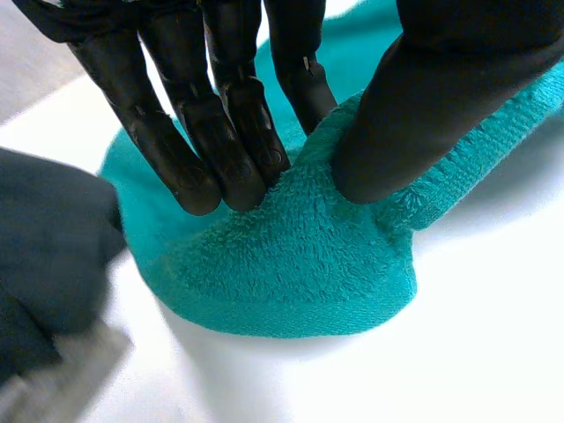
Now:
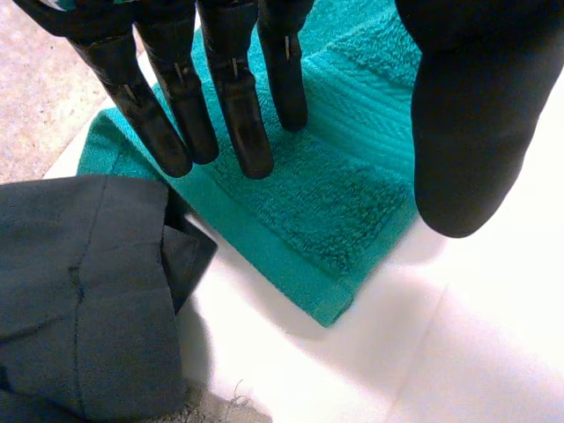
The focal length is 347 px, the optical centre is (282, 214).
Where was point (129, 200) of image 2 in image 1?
[94, 198]
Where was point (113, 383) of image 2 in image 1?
[57, 303]
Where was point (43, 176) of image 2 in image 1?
[14, 121]
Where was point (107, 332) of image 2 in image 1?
[62, 276]
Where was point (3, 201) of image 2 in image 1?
[12, 174]
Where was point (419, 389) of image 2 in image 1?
[207, 345]
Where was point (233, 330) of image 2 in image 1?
[132, 295]
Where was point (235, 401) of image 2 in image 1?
[120, 332]
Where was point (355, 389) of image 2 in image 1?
[180, 339]
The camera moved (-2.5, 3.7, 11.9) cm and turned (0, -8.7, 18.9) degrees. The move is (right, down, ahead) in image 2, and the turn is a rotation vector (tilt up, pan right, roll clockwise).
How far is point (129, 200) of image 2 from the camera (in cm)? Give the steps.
Match in image 1: (94, 198)
Lens distortion: small
Corrected for the turn = (94, 198) rotated by (0, 8.7, -18.9) degrees = (161, 249)
Parallax in y = 249 - 200 = 49 px
Pixels from centre = 249 - 214 = 35 px
Depth = (focal length · move down - pixels from centre · move ahead) / parallax = (347 · 3.7 - 35 · 11.9) / 49 = (1283.9 - 416.5) / 49 = 867.4 / 49 = 17.7 cm
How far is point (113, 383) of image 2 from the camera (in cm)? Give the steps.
Match in image 1: (57, 303)
Lens distortion: small
Corrected for the turn = (57, 303) rotated by (0, 8.7, -18.9) degrees = (161, 351)
Parallax in x = 161 - 113 = 48 px
Pixels from centre = 161 - 282 = -121 px
Depth = (focal length · move right - pixels from centre · move ahead) / parallax = (347 · (-2.5) - (-121) · 11.9) / 48 = (-867.5 - (-1439.9)) / 48 = 572.4 / 48 = 11.9 cm
